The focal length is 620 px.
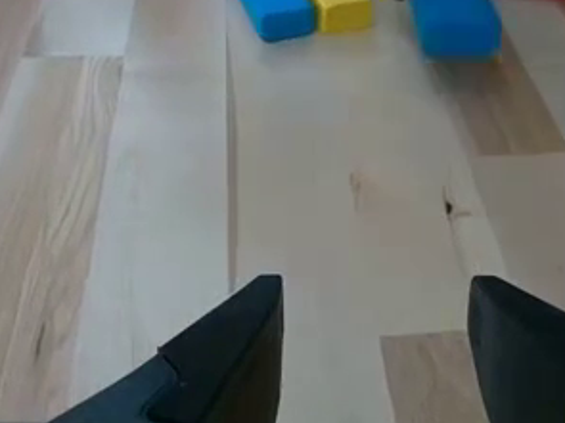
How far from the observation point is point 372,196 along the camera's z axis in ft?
0.720

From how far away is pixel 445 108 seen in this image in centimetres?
25.2

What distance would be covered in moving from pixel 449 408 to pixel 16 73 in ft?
0.703

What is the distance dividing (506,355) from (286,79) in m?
0.194

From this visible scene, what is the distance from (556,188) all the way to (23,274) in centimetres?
18.4

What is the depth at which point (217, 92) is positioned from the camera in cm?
25.7

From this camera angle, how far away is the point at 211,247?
20.4cm

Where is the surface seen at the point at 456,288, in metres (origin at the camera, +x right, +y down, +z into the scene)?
(0.055, 0.024, 0.193)

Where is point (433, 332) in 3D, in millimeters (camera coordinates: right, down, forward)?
(45, 36, 183)

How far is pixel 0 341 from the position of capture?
0.182m

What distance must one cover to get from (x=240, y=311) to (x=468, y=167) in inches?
6.38

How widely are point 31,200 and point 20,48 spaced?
9.2 cm

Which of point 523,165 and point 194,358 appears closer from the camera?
point 194,358

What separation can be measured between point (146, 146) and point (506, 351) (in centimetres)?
17.5

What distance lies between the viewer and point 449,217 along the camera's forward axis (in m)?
0.213

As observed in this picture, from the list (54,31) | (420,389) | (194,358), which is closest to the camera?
(194,358)

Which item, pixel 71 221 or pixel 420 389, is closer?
pixel 420 389

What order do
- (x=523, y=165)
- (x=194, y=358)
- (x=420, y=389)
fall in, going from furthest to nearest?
(x=523, y=165) → (x=420, y=389) → (x=194, y=358)

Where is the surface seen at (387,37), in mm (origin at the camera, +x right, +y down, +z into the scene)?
(49, -81, 285)

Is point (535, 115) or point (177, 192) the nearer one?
point (177, 192)

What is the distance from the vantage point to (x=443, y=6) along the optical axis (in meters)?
0.237

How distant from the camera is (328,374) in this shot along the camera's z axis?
0.175 meters

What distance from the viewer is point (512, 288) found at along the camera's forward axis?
99 mm
